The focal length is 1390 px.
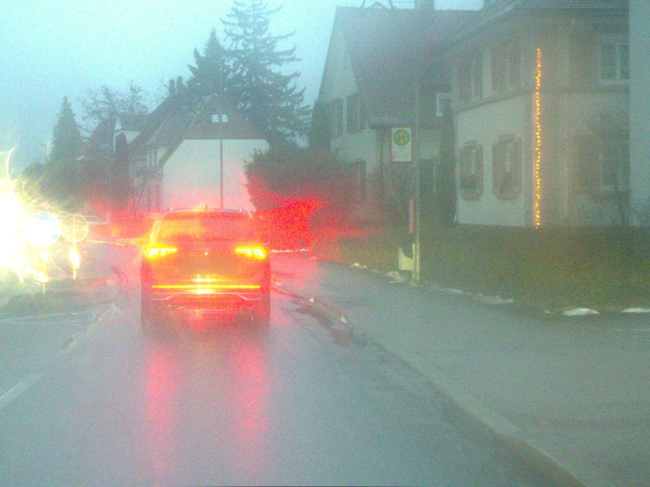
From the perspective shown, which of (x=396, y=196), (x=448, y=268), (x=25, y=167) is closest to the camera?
(x=25, y=167)

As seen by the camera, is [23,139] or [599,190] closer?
[23,139]

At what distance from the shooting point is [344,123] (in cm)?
6219

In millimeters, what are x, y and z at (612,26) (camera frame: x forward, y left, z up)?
(36359, -7470, 5612)

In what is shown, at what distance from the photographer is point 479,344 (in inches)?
604

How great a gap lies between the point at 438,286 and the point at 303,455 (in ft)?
58.1

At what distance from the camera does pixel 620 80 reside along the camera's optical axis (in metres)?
36.4

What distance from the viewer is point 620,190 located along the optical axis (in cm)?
3651

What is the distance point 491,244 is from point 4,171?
8.23 m

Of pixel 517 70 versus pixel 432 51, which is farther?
pixel 432 51

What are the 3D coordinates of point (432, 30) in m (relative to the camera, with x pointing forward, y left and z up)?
(59.52, -4.60, 9.06)

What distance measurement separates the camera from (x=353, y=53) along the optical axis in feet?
198

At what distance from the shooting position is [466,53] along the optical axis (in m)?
43.9

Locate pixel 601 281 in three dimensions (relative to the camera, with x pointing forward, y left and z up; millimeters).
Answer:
(19020, -3756, -512)

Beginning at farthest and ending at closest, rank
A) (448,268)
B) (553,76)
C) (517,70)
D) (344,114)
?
(344,114), (517,70), (553,76), (448,268)

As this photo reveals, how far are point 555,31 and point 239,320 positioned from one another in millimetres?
20177

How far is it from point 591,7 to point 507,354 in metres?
23.3

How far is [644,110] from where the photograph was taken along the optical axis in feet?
96.0

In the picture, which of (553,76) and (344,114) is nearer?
(553,76)

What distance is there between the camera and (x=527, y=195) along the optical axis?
123ft

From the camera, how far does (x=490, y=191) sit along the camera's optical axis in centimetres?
4156

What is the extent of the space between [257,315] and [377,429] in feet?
27.7

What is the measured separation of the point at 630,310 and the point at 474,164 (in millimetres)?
24476
